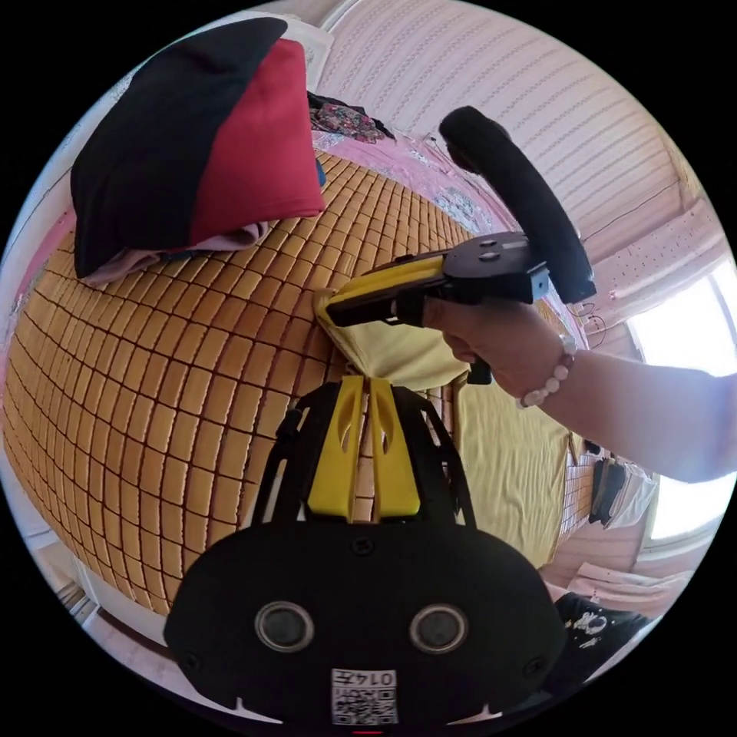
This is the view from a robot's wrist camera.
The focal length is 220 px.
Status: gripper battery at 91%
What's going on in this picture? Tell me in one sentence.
A person is using hand-held grippers with yellow jaws to handle a piece of yellow cloth on a tan tiled mat, with a pile of folded fabric nearby.

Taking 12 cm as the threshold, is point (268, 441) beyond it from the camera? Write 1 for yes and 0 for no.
1

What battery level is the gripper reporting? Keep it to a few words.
91%

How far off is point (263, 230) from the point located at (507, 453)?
Roughly 45 cm.

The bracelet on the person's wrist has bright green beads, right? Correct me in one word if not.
White

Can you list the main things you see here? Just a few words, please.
Two grippers, yellow cloth, folded fabrics, tiled mat, a hand

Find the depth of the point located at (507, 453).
Roughly 29 cm.

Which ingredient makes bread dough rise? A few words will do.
Yeast

